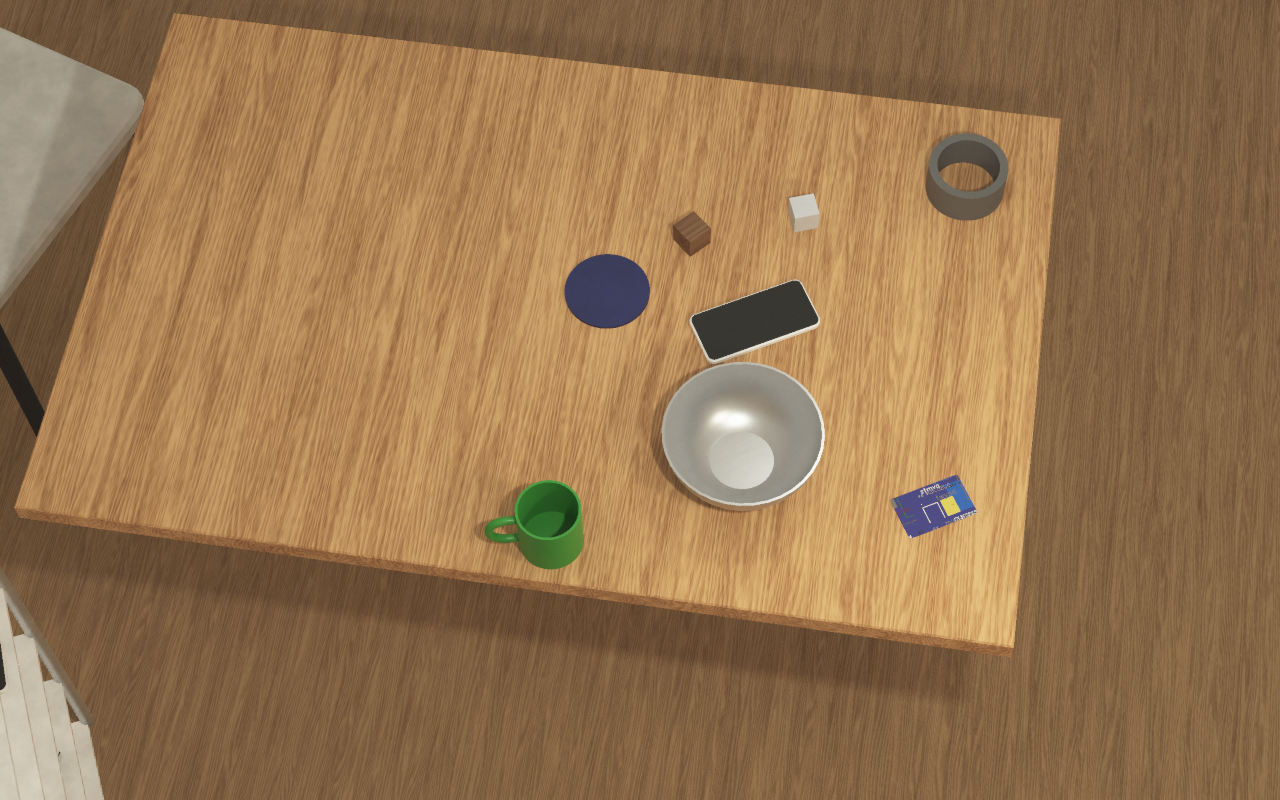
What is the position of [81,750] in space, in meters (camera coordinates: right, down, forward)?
(-0.809, 0.508, 3.369)

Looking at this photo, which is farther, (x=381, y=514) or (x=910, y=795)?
(x=910, y=795)

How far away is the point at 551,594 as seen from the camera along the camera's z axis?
3.487 metres

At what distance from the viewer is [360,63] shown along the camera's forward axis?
298.1cm

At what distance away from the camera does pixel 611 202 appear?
9.421 feet

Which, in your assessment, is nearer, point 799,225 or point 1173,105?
point 799,225

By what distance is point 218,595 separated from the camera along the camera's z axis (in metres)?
3.496

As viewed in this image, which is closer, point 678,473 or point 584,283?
point 678,473

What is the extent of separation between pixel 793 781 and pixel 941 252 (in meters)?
0.901

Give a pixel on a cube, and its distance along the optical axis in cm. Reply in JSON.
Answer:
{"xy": [691, 233], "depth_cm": 280.9}

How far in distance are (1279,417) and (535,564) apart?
1.491 meters

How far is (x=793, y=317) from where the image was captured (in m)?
2.778

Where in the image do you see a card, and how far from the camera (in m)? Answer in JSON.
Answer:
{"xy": [933, 506], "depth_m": 2.662}

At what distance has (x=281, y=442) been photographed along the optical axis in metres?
2.717

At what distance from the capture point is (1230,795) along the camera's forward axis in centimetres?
331.8

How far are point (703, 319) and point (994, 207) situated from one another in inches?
15.39

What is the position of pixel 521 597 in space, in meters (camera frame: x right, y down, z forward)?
(-0.178, 0.296, 3.486)

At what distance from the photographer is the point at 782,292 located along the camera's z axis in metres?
2.795

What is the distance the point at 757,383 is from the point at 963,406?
24.6 cm
